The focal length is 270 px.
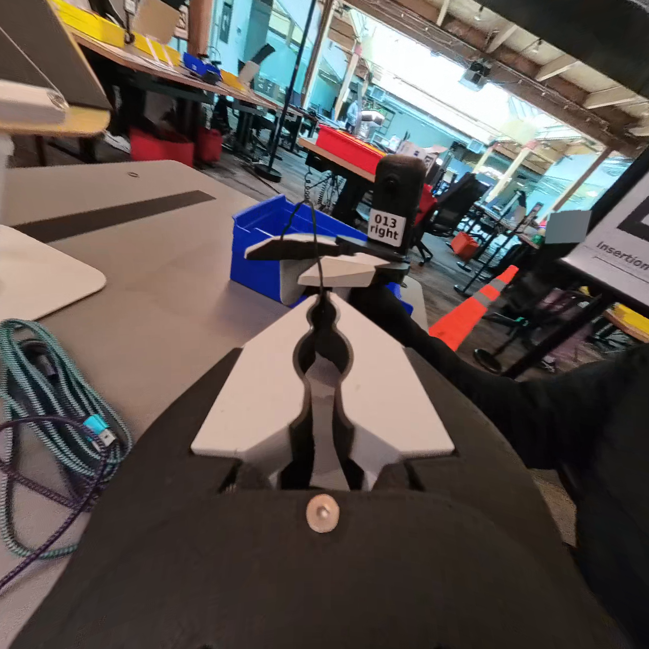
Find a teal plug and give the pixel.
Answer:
(100, 430)

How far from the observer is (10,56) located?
0.212m

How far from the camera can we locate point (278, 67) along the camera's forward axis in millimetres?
4894

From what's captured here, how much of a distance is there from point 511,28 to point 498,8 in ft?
7.727

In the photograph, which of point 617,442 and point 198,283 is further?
point 198,283

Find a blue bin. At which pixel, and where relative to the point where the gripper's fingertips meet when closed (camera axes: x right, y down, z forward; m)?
[256,271], offset (-0.104, -0.065, 0.263)

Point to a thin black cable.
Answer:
(314, 220)

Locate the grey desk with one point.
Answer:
(158, 281)

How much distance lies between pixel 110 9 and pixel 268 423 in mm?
3141

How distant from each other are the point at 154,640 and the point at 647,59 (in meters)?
5.148

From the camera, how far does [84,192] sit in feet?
1.506

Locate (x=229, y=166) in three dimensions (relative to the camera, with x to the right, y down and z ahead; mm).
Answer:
(-1162, -1927, 3314)

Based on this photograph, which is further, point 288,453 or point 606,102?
point 606,102

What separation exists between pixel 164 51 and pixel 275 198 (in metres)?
2.581

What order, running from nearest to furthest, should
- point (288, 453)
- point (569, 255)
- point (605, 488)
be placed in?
1. point (288, 453)
2. point (605, 488)
3. point (569, 255)

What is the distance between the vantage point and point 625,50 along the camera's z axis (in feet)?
9.197

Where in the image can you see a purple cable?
(49, 494)

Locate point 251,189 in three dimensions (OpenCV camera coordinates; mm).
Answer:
(-806, -1491, 3013)

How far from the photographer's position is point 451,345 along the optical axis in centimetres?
175.8

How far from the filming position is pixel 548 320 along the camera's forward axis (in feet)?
7.319

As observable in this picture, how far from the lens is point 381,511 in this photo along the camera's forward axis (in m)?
0.049

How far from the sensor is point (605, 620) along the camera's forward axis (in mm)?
41
